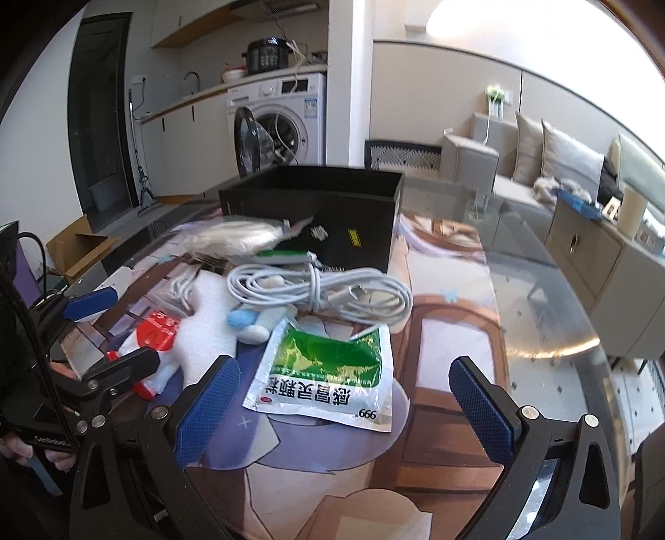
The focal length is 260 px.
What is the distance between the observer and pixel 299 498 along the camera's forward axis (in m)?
0.09

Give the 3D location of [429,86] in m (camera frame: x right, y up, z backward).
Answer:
(0.555, 1.326, -1.223)

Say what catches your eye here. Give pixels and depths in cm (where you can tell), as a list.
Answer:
- green-and-white medicine sachet (328,374): 13.9 cm
- cardboard box (79,249)
- black open box (316,208): 21.1 cm
- coiled white cable (320,291)
- small blue-and-white plush (251,319): 14.9 cm

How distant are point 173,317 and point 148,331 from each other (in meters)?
0.02

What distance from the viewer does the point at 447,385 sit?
0.14 meters

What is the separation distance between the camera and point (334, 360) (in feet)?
0.47

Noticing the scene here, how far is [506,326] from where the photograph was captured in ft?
0.60

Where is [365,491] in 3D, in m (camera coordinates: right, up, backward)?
(0.010, -0.099, -0.095)

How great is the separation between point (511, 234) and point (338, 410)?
37.0cm

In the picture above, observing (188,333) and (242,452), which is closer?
(242,452)

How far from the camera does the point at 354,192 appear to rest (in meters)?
0.30

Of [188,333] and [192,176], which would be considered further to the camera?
[192,176]

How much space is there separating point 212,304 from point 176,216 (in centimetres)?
35.5

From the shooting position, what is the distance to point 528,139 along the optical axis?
3.298 ft

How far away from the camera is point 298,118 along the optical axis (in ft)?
3.63

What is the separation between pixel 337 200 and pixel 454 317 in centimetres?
13.4

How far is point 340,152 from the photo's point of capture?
1215mm

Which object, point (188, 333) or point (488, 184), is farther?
point (488, 184)
